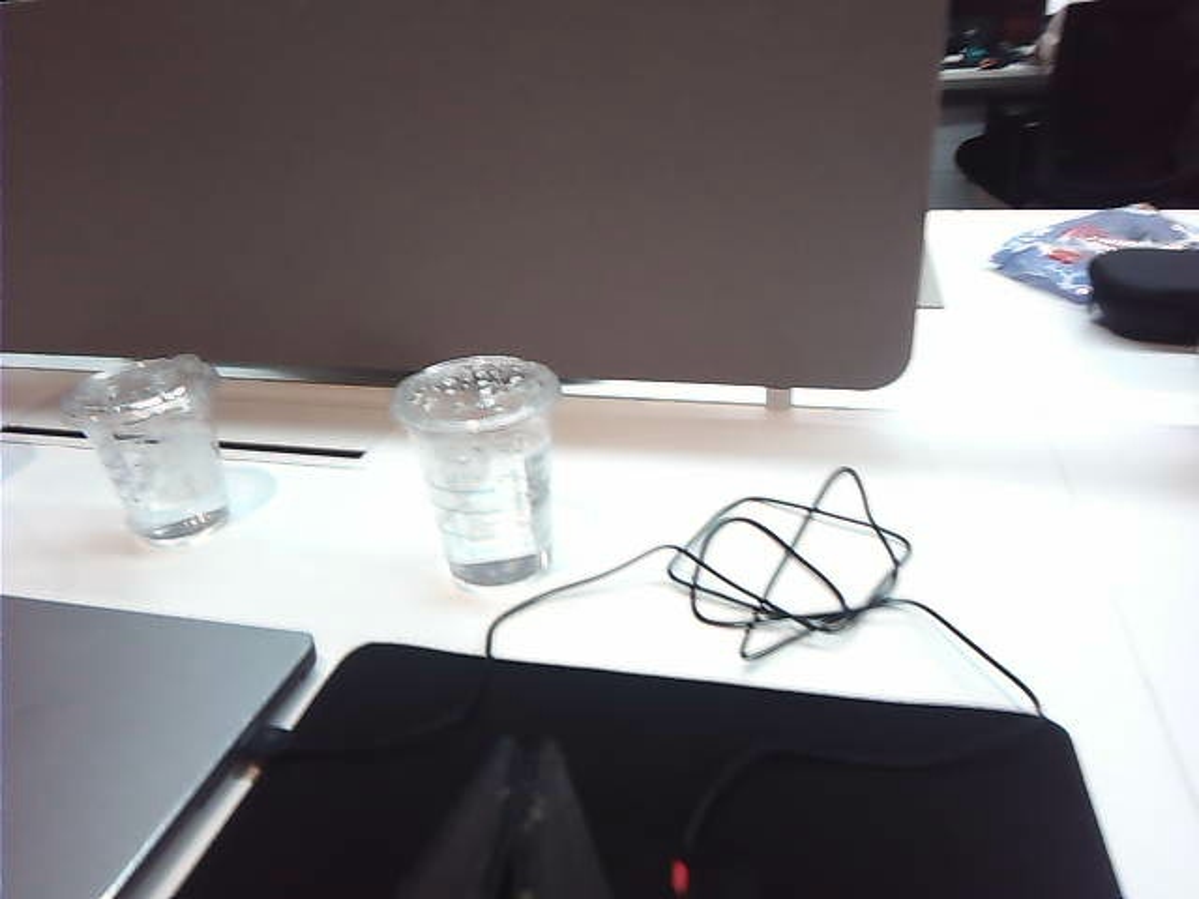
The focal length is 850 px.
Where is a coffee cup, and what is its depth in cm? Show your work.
Location: (482, 469)
Endpoints: (475, 356), (475, 585)
Span in pixels = 585 - 356 = 229 px
True span ≈ 13.7 cm
Distance from the camera = focal length × true span / span in pixels = 850 × 13.7 / 229 = 50.9 cm
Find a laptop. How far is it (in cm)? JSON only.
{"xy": [113, 731], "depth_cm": 40.7}
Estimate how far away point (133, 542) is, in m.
0.60
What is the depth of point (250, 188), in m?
0.73
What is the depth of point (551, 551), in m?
0.53
